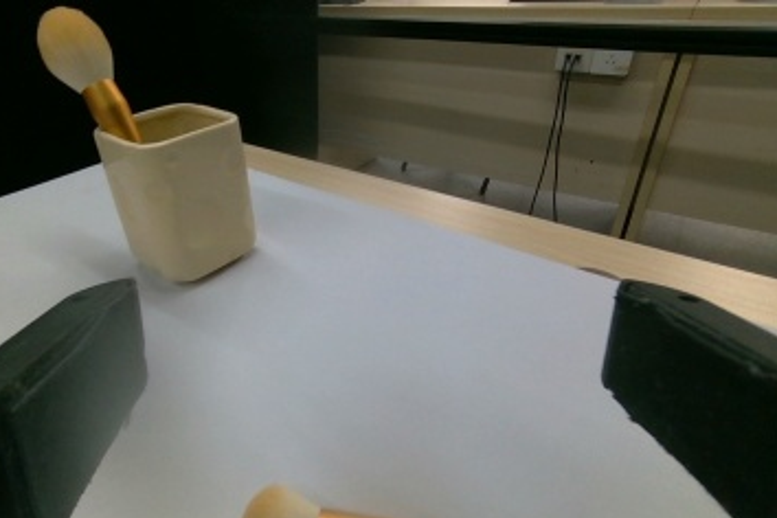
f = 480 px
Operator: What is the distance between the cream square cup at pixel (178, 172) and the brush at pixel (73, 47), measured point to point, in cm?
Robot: 10.2
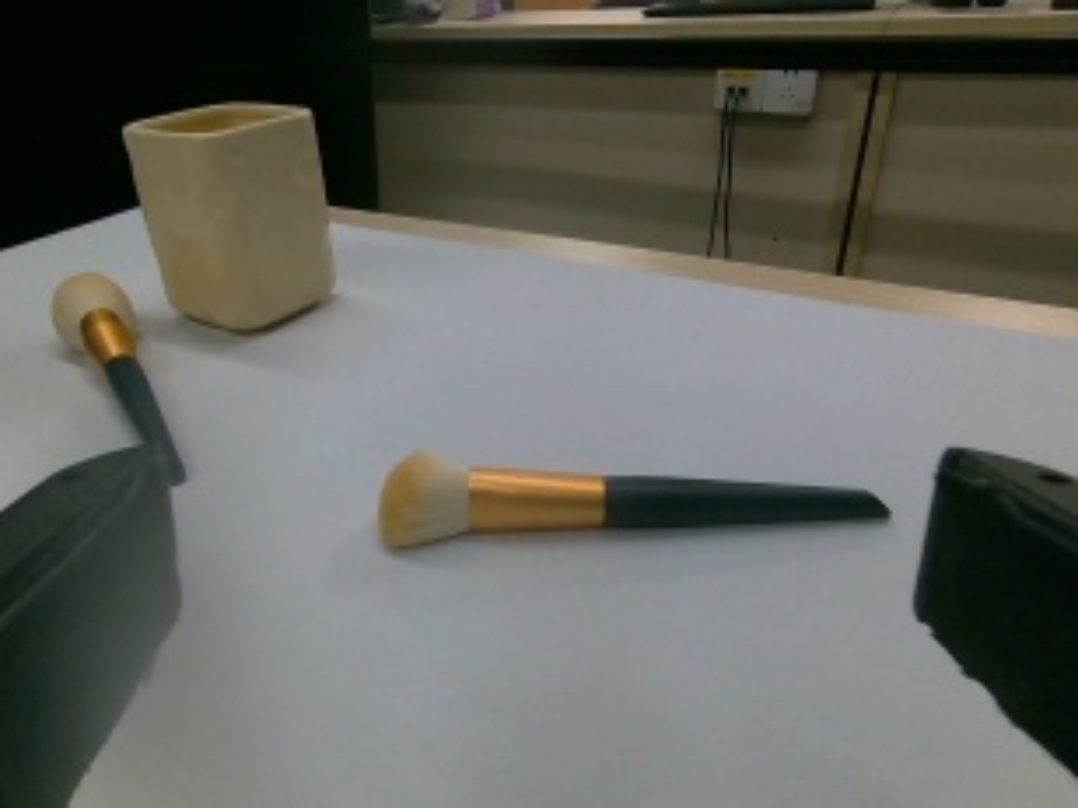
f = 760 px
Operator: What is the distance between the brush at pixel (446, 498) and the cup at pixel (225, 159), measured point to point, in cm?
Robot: 22.6
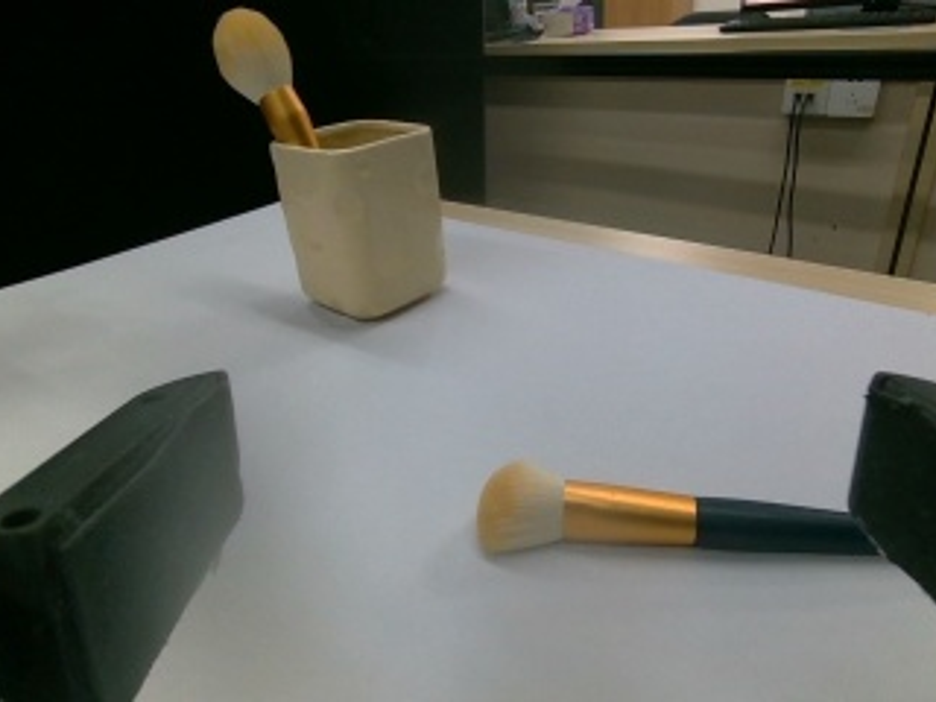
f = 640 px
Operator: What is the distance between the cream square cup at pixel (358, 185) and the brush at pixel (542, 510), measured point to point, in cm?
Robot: 22.2
